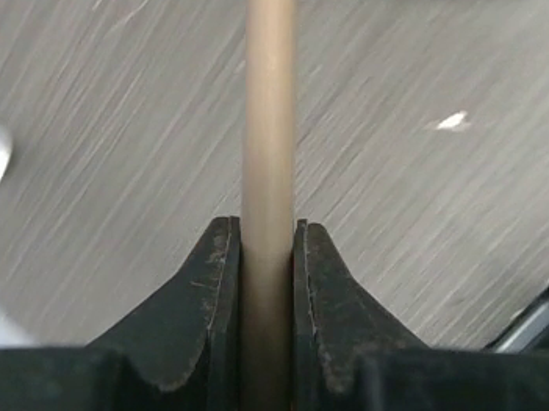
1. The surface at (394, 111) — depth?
15.0 inches
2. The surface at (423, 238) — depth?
15.7 inches
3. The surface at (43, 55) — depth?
17.3 inches
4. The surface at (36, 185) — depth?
18.5 inches
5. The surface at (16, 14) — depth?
17.2 inches
